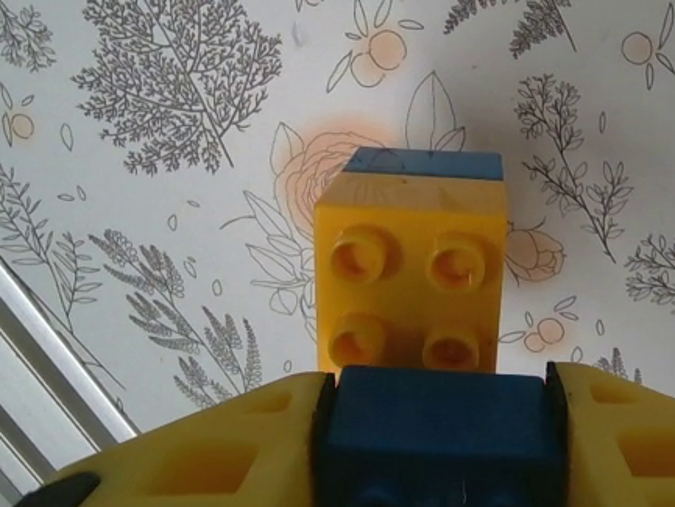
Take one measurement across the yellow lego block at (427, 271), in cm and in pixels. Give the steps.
Physical span ≈ 3.0 cm
Opposite edges: (317, 271), (501, 271)
Apparent span = 501 - 317 = 184 px
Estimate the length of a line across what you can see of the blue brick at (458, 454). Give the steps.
Physical span ≈ 3.2 cm
Opposite edges: (315, 454), (565, 454)
Apparent span = 565 - 315 = 250 px
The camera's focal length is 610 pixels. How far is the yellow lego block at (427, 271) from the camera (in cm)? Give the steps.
Distance from the camera = focal length · physical span / apparent span = 610 · 3.0 / 184 = 9.9 cm
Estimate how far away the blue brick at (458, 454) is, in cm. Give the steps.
Distance from the camera = focal length · physical span / apparent span = 610 · 3.2 / 250 = 7.8 cm
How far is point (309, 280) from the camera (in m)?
0.189
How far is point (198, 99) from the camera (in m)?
0.176
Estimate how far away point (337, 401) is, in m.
0.084
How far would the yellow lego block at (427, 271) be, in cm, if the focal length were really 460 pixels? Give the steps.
Distance from the camera = focal length · physical span / apparent span = 460 · 3.0 / 184 = 7.5 cm
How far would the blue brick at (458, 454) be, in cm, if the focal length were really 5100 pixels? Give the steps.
Distance from the camera = focal length · physical span / apparent span = 5100 · 3.2 / 250 = 65.3 cm
